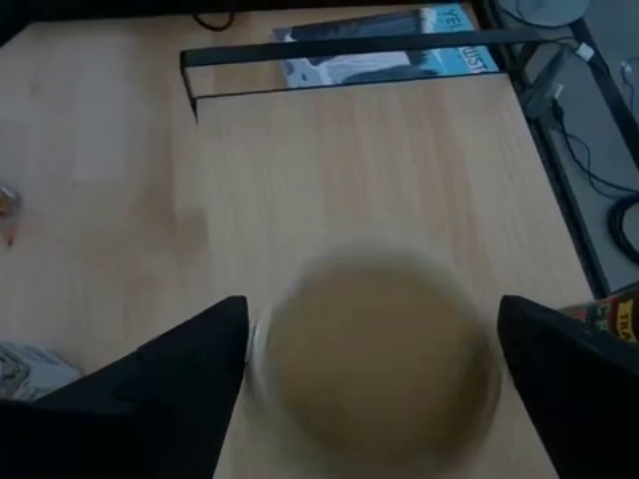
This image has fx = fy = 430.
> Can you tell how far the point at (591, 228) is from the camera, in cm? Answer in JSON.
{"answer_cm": 126.4}
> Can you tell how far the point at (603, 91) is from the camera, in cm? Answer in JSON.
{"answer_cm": 145.7}
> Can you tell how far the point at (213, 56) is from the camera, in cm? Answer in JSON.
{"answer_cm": 22.2}
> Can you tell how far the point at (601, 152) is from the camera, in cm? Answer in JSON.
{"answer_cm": 136.4}
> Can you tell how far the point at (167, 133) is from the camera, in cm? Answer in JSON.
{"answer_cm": 41.3}
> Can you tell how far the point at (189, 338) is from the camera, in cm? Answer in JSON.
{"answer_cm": 8.0}
